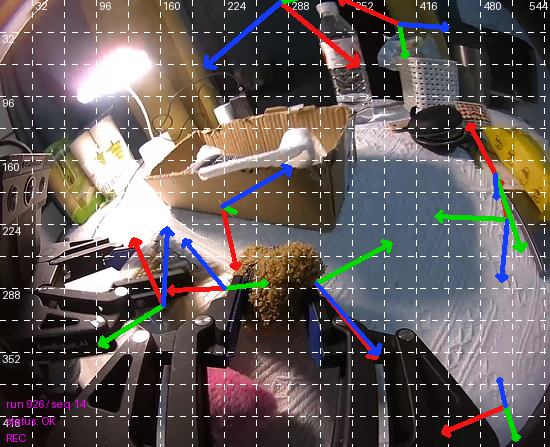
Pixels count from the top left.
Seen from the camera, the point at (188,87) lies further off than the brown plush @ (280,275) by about 42.4 cm.
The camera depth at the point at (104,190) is 43.5 cm.
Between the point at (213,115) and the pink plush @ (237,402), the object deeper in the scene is the point at (213,115).
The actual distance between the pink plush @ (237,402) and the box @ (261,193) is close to 14.4 cm.
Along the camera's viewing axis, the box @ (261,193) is 16.6 cm out.
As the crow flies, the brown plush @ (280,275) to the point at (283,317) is 2.1 cm.
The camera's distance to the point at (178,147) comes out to 30.3 cm.
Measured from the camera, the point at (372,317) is 11.1 cm away.
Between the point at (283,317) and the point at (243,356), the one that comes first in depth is the point at (283,317).
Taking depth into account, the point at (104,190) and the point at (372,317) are 62.6 cm apart.
